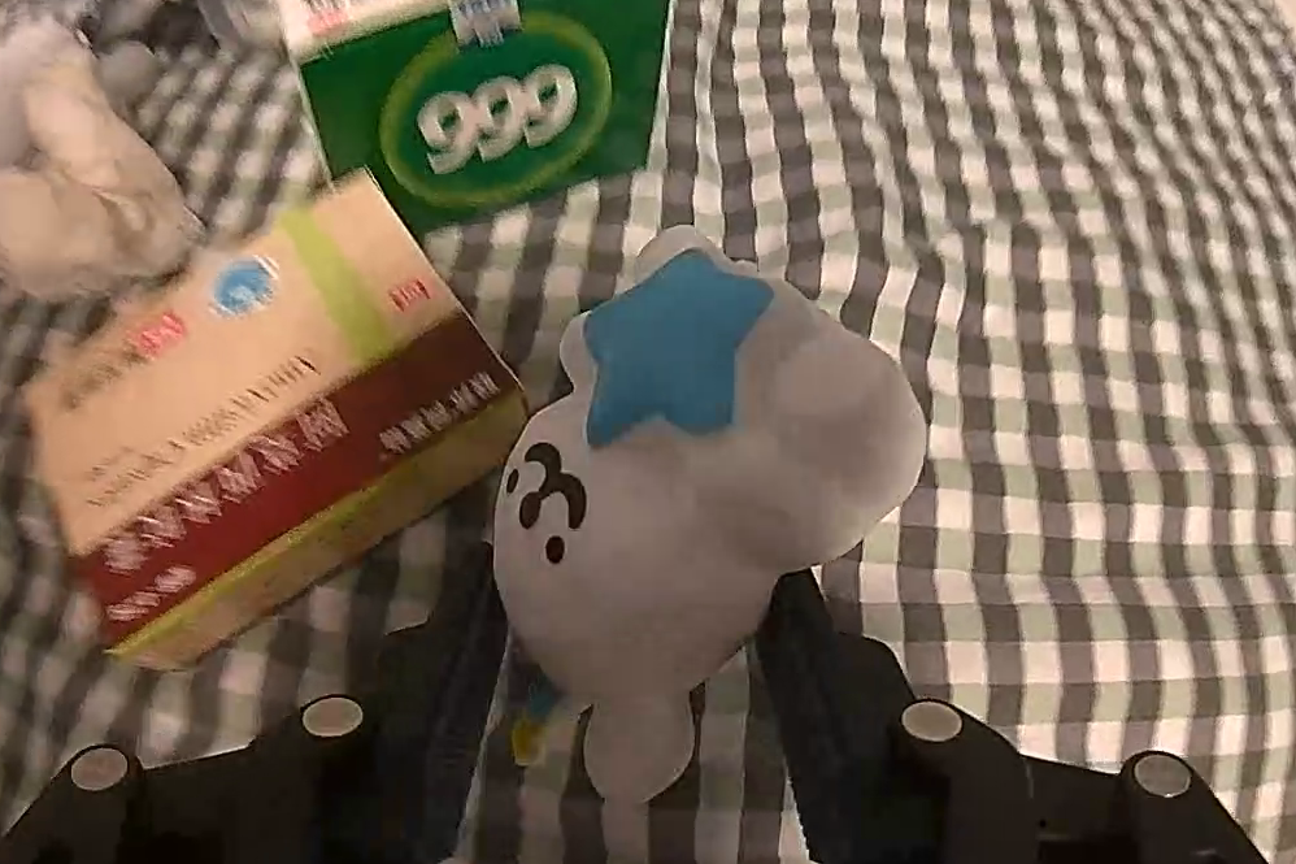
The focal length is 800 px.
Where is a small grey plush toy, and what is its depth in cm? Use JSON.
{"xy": [699, 451], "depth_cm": 9.6}
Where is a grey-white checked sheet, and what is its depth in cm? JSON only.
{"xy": [1088, 269], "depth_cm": 21.6}
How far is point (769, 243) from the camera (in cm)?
21.7
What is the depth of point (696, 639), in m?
0.098
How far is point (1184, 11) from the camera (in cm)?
28.6
